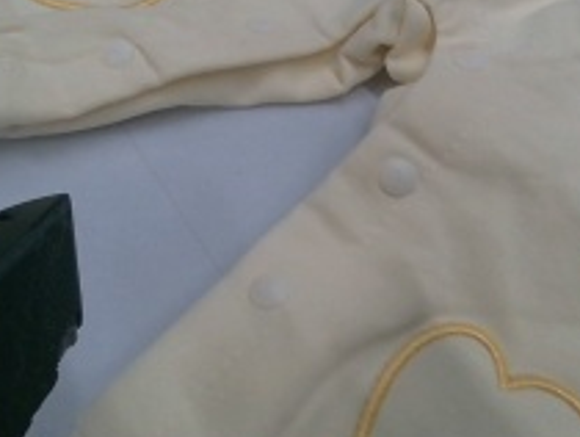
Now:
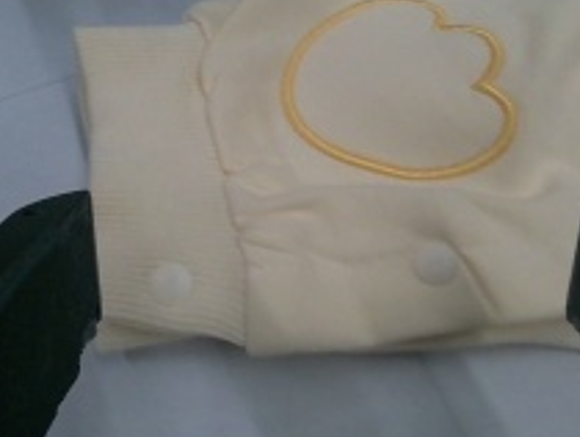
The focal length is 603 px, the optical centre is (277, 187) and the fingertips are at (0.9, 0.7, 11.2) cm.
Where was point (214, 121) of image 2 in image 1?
out of view
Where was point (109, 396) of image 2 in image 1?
out of view
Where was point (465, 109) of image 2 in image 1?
out of view
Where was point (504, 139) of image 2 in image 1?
out of view
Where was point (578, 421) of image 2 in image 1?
[235, 151]
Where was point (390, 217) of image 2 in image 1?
[86, 29]
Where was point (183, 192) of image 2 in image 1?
out of view
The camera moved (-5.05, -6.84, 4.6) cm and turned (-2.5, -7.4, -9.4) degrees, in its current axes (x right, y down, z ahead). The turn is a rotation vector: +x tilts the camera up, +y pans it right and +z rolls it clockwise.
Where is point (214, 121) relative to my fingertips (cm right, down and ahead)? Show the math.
Match in image 1: out of view, so can't triangulate
Estimated depth ≈ 15.3 cm
Right of the camera = (x - centre x) × depth / focal length = (214 - 277) × 15.3 / 603 = -1.6 cm
Down from the camera = (y - centre y) × depth / focal length = (121 - 187) × 15.3 / 603 = -1.7 cm
Offset = (right, down, depth) - fingertips = (-1.6, -1.7, 15.3) - (0.9, 0.7, 11.2) = (-2.5, -2.4, 4.1) cm
If I closed now, would that point be between the fingertips? no
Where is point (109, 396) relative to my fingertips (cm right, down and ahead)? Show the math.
Match in image 1: out of view, so can't triangulate
Estimated depth ≈ 13.9 cm
Right of the camera = (x - centre x) × depth / focal length = (109 - 277) × 13.9 / 603 = -3.9 cm
Down from the camera = (y - centre y) × depth / focal length = (396 - 187) × 13.9 / 603 = 4.8 cm
Offset = (right, down, depth) - fingertips = (-3.9, 4.8, 13.9) - (0.9, 0.7, 11.2) = (-4.8, 4.1, 2.7) cm
If I closed now, would that point be between the fingertips? no
